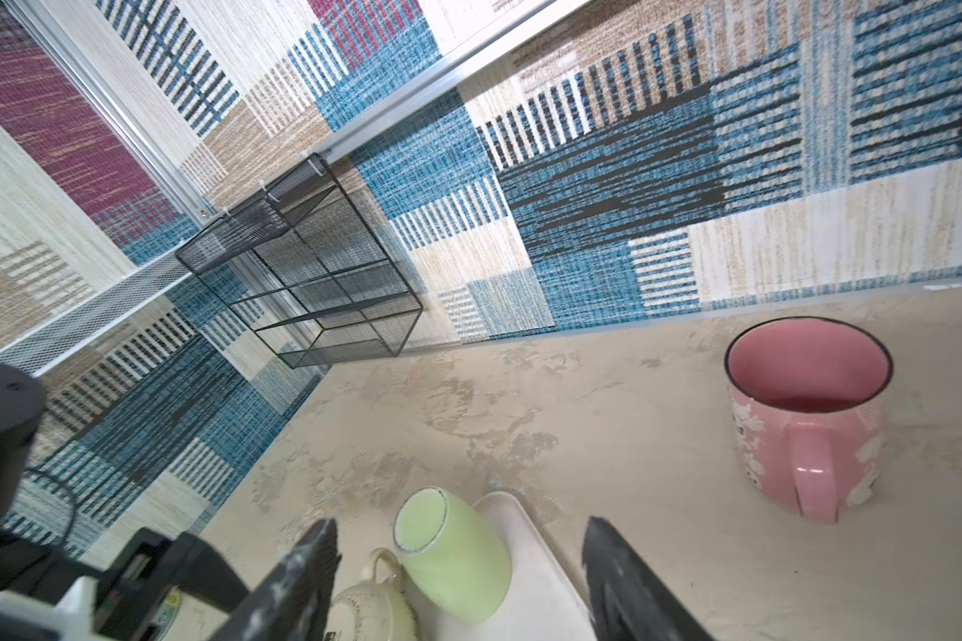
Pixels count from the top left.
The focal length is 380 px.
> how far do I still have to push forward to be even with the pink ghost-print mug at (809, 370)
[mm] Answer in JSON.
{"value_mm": 180}
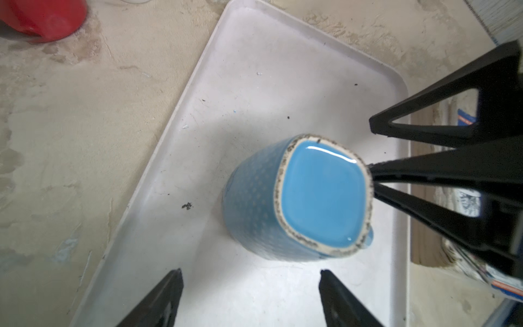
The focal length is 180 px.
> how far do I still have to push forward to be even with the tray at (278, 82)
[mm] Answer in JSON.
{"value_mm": 177}
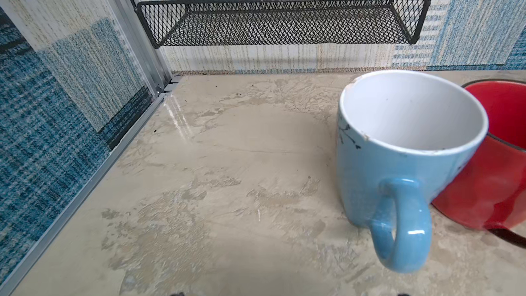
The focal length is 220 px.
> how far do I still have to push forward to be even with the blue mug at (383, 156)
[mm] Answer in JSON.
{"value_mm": 43}
